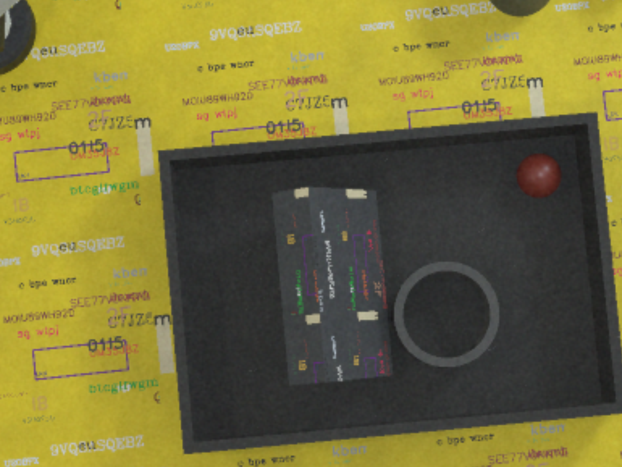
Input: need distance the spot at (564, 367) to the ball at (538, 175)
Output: approximately 0.18 metres
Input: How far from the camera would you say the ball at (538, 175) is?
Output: approximately 1.54 metres
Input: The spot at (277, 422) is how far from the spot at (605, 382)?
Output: approximately 0.29 metres
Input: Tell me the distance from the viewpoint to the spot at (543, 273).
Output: approximately 1.57 metres
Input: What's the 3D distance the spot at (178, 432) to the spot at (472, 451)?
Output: approximately 0.26 metres
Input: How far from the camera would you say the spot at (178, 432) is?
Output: approximately 1.56 metres
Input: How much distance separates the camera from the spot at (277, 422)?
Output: approximately 1.56 metres
